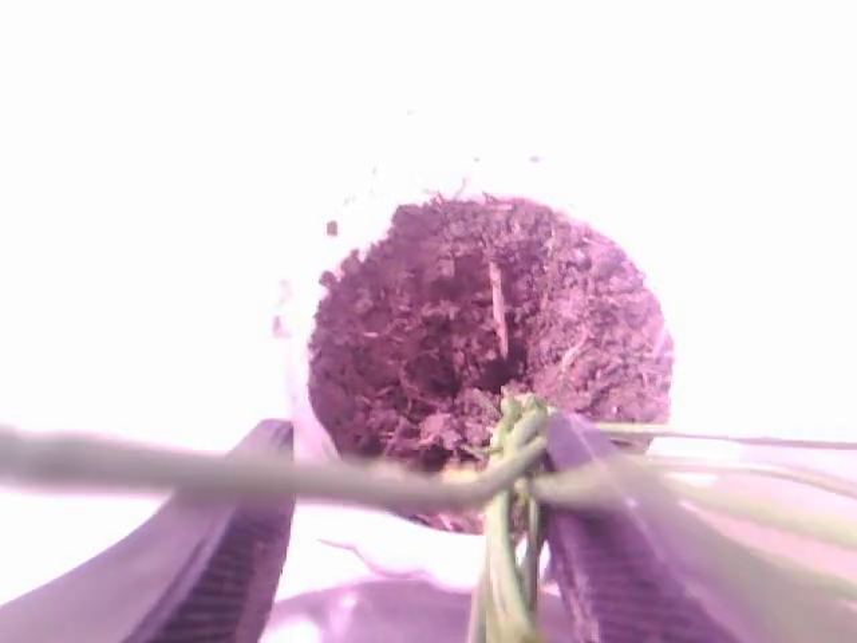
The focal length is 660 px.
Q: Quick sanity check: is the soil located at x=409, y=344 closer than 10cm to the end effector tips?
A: Yes.
